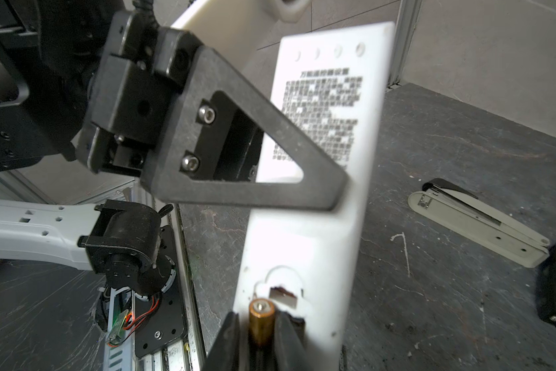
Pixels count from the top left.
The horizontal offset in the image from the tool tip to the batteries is 3 millimetres right.
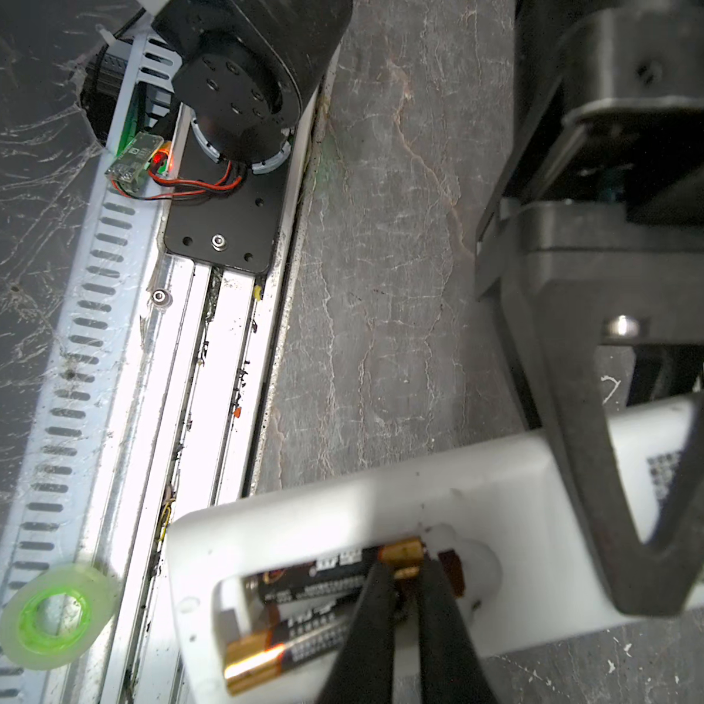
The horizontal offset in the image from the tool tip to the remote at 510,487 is 26 millimetres right.
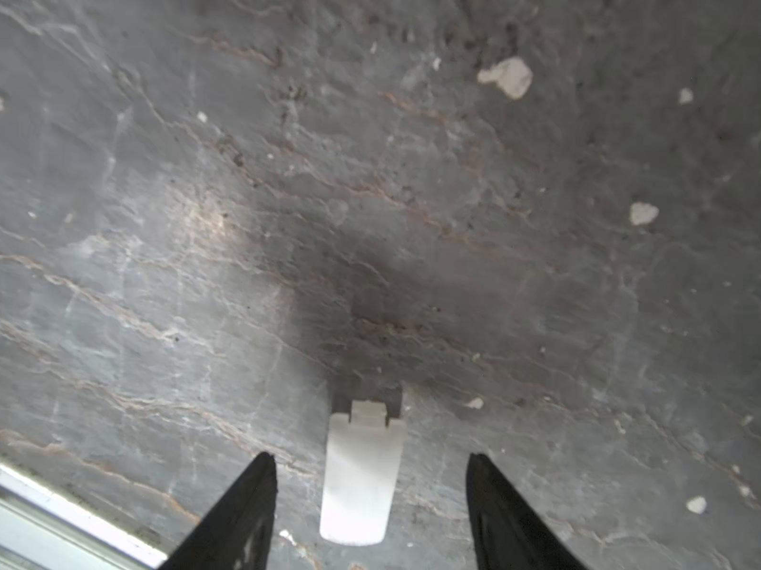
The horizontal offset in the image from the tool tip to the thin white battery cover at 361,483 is 3 millimetres left.
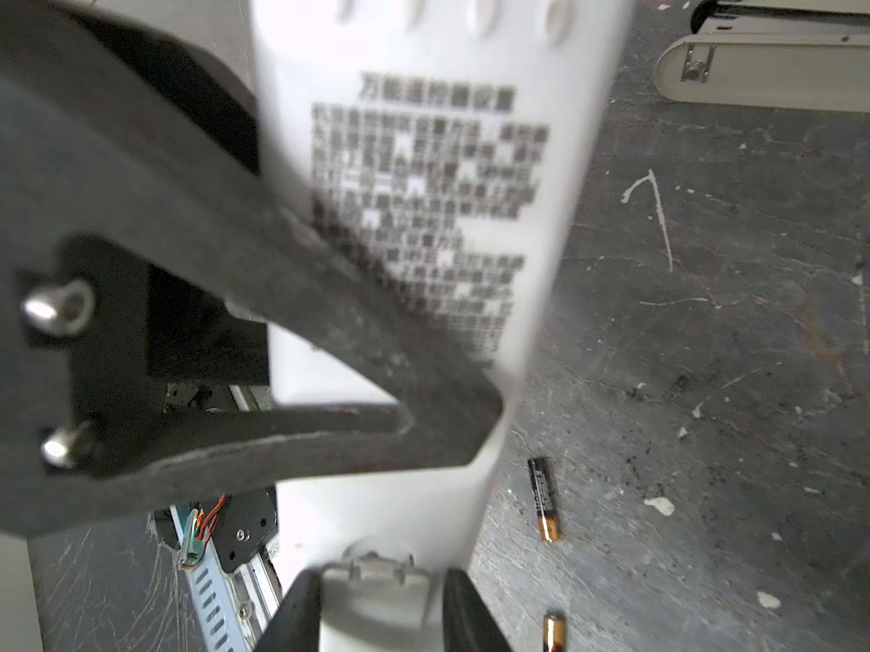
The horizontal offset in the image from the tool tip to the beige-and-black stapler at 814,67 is 237 millimetres right.
